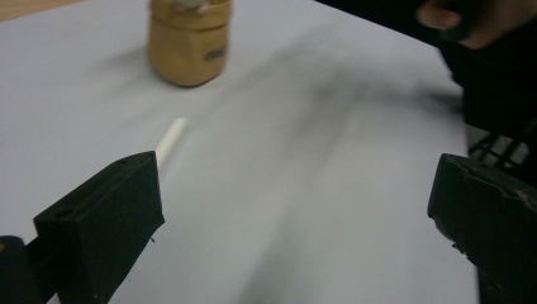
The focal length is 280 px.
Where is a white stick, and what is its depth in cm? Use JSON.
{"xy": [177, 127], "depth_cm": 22.5}
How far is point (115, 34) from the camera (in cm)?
31.9
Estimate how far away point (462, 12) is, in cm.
22.6
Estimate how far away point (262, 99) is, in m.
0.291
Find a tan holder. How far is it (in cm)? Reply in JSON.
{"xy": [189, 32], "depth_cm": 23.9}
